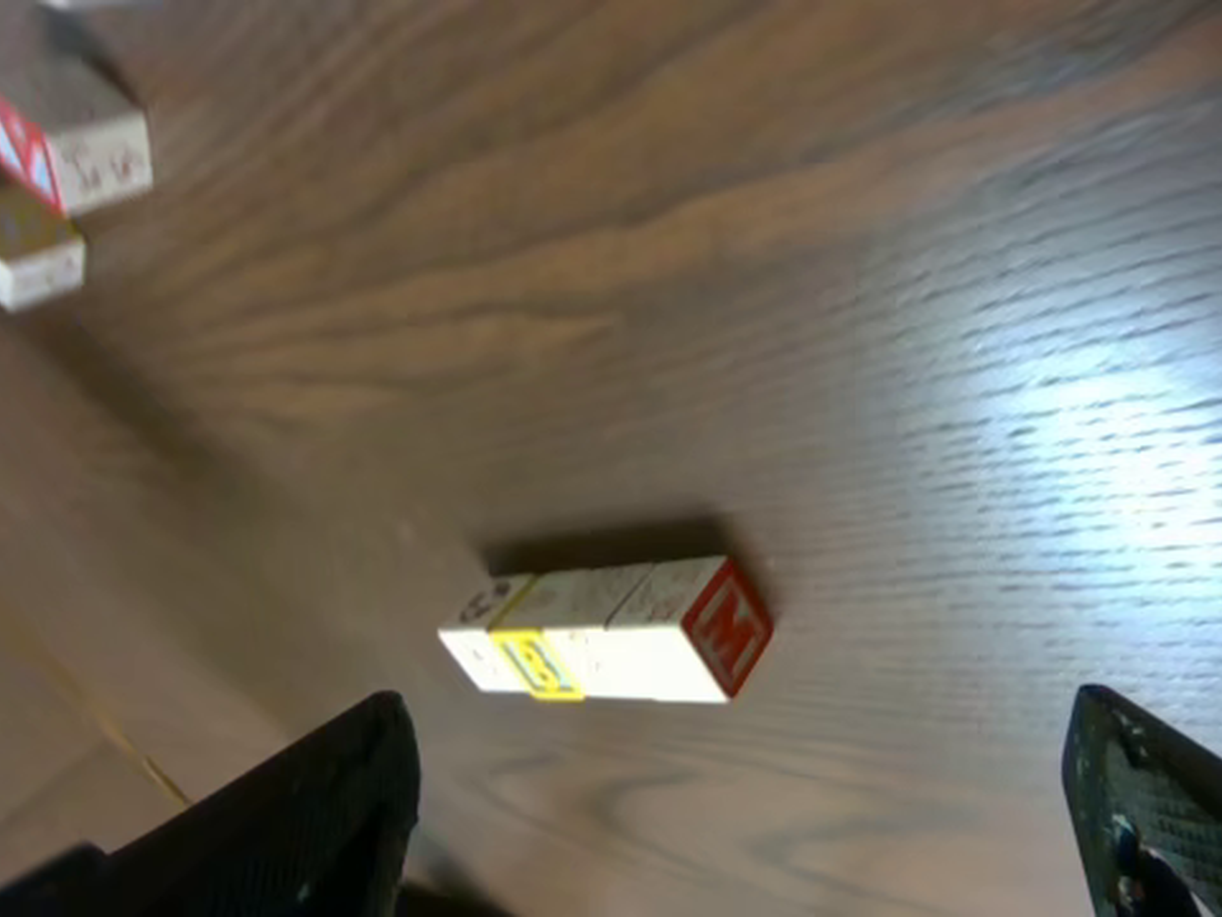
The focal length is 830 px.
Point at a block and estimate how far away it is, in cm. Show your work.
Position in the image: (67, 136)
Edges: (47, 65), (89, 210)
Size in the image = √((89 - 47)² + (210 - 65)²) = 151 px
Physical size ≈ 4.5 cm
Depth = focal length × physical size / size in the image = 830 × 4.5 / 151 = 24.7 cm
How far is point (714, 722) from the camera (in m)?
0.292
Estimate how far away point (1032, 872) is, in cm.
25.2
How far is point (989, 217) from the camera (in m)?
0.149
